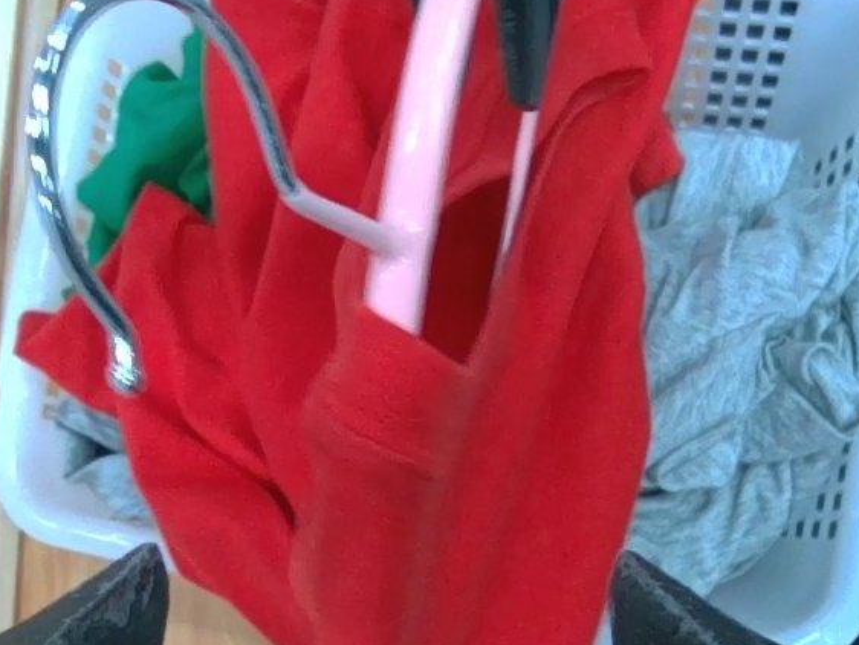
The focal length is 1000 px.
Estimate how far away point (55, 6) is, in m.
0.54
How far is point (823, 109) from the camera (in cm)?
40.7
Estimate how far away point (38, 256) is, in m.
0.42
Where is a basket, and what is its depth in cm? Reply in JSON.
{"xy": [815, 54], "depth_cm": 39.1}
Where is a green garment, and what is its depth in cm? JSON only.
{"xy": [156, 156], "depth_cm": 40.2}
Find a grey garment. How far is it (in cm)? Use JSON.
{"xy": [761, 332], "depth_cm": 34.0}
